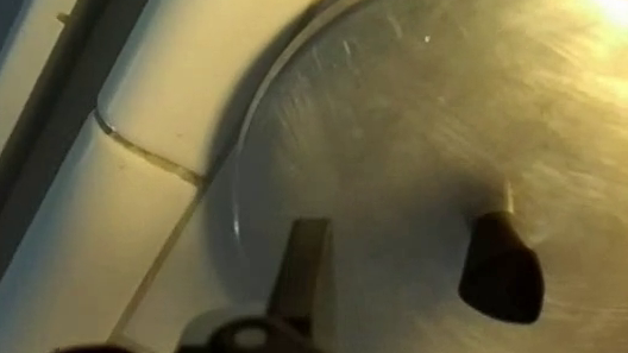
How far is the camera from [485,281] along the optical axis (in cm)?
21.9

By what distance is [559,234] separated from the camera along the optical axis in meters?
0.248

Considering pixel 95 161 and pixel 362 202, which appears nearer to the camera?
pixel 362 202

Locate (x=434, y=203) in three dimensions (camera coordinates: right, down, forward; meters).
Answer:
(0.035, 0.008, 0.248)

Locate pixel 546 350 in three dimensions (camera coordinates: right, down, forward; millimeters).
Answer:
(72, 54, 266)

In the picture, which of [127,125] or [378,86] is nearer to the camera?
[378,86]

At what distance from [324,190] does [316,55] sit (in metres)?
0.040

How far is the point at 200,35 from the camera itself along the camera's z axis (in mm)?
260

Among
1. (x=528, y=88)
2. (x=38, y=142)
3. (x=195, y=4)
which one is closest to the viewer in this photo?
(x=528, y=88)

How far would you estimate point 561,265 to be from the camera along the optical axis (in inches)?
9.92

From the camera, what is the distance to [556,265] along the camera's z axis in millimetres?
252

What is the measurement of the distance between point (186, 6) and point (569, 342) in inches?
6.04

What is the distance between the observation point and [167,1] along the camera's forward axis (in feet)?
0.852

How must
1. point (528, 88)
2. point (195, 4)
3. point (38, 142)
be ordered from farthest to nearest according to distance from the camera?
point (38, 142) → point (195, 4) → point (528, 88)

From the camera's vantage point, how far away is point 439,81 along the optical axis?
0.768 ft

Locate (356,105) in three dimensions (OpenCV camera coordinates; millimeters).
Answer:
(12, -20, 240)

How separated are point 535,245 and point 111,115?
134mm

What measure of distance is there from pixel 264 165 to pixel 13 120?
0.131 meters

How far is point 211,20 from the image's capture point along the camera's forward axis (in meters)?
0.258

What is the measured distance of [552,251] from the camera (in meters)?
0.250

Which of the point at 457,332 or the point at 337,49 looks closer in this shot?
the point at 337,49

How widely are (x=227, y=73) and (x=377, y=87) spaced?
5.1 cm

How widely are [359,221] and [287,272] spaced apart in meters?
0.119
